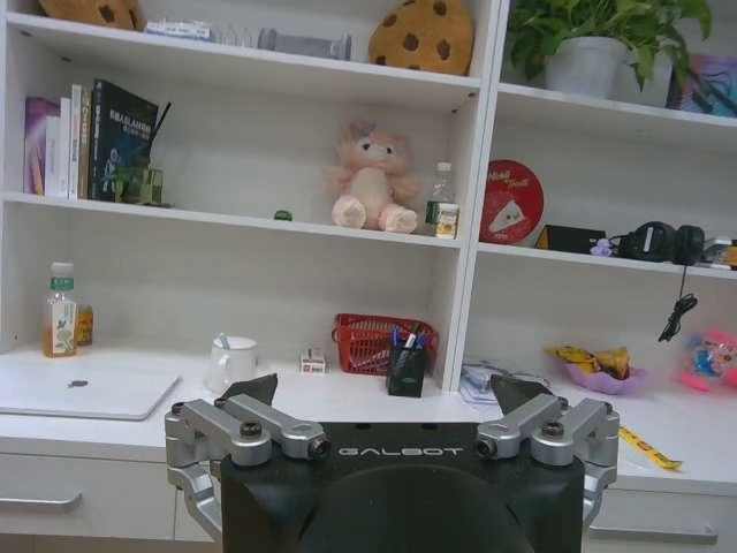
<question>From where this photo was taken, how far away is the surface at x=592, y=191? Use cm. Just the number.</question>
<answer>124.7</answer>
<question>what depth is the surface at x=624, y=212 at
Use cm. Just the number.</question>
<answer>126.1</answer>
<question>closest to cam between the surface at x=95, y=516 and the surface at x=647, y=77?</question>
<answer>surface at x=95, y=516</answer>
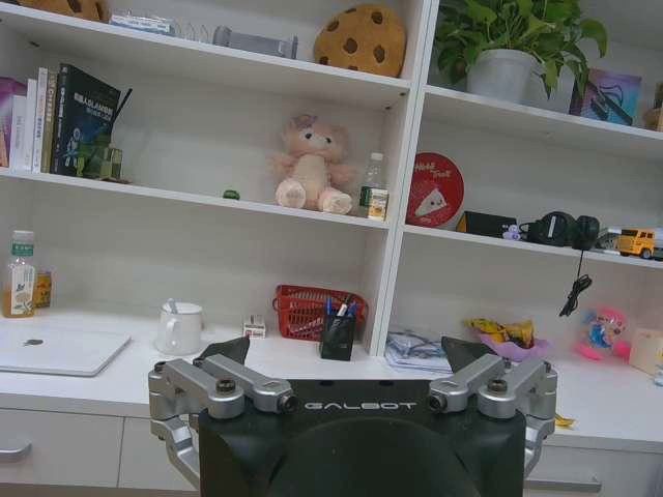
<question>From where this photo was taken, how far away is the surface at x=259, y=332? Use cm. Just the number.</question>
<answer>105.6</answer>
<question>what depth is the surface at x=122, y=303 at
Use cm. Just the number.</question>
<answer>118.2</answer>
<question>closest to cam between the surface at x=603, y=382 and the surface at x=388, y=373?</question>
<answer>surface at x=388, y=373</answer>
